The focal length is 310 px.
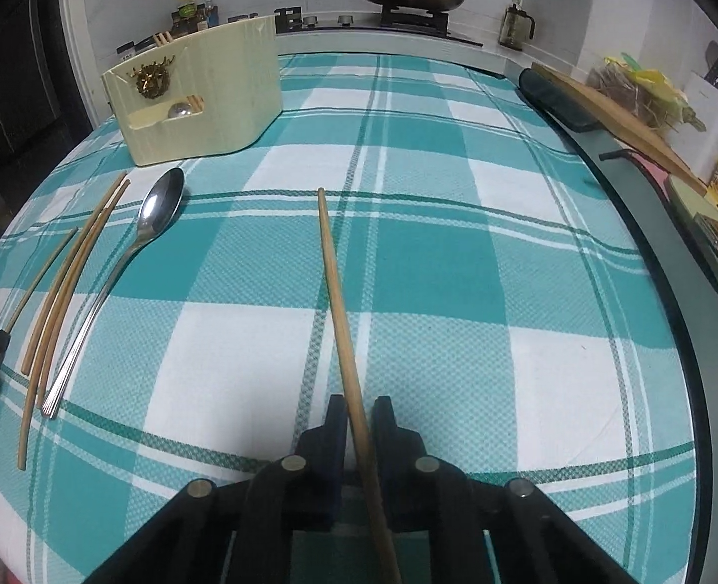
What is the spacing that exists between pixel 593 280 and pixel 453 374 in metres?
0.135

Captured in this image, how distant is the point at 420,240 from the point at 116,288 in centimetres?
20.2

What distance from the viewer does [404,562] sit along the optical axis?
8.4cm

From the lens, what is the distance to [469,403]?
0.124 metres

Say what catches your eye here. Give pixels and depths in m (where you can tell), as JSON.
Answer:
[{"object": "cream utensil holder", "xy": [198, 111], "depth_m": 0.209}, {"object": "lone chopstick", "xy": [335, 286], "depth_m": 0.158}, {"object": "wooden board", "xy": [613, 111]}, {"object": "metal spoon", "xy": [129, 256], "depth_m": 0.169}]

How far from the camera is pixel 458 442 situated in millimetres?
115

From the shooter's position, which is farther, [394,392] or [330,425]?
[394,392]

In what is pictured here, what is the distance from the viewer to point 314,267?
168 millimetres

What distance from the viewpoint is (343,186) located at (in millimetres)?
212

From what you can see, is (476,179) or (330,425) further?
(476,179)

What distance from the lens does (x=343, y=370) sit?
133 millimetres

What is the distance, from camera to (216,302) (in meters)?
0.153

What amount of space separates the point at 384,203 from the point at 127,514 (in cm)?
23.6

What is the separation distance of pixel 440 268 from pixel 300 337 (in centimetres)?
8.6

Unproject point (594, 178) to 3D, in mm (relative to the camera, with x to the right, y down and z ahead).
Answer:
(271, -140, 262)

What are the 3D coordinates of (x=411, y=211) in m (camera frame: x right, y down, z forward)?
(0.035, -0.054, 0.197)

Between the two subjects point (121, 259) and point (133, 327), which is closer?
point (133, 327)

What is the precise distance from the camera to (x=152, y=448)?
4.16 inches
